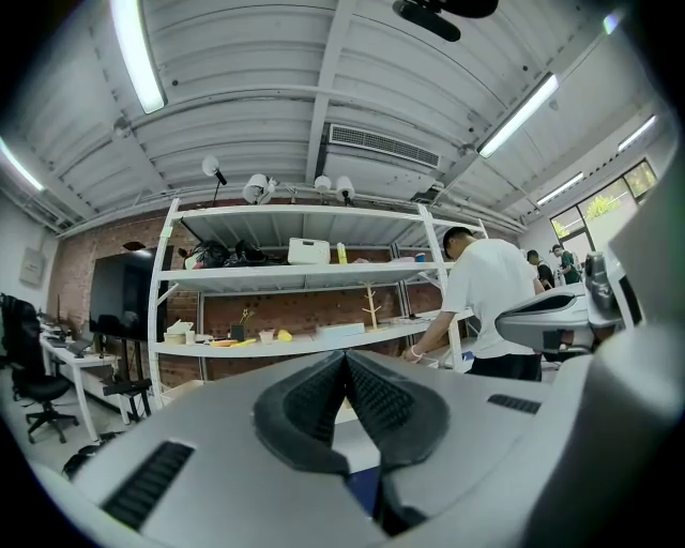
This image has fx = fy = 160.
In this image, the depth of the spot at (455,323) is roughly 40.4 inches.
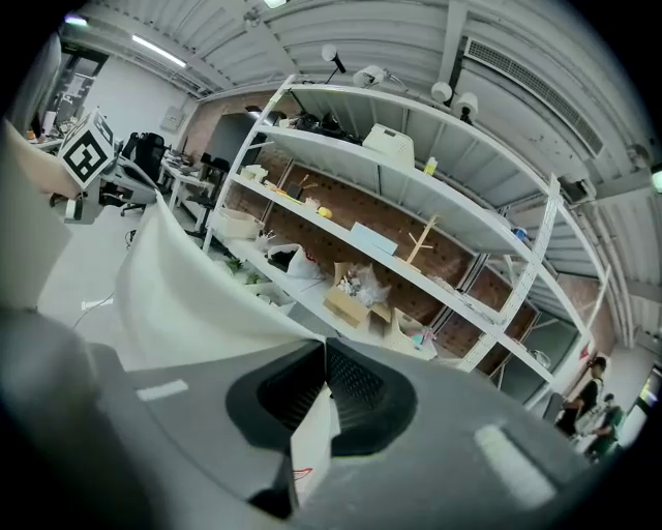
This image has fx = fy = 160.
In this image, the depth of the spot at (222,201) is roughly 41.2 inches.
